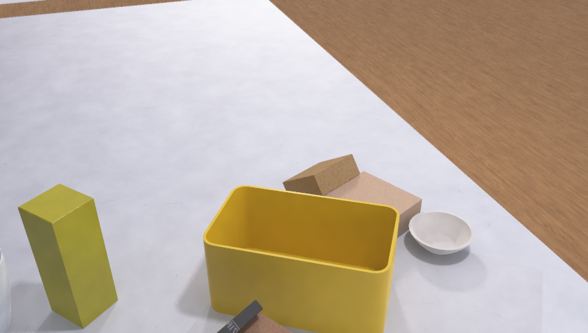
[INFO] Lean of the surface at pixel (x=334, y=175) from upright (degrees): 33 degrees
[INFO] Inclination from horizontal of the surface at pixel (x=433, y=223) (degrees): 49 degrees
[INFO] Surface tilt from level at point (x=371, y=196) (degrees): 0 degrees
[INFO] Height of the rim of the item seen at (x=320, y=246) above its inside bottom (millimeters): 93 mm
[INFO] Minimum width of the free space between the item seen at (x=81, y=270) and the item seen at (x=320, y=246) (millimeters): 106 mm
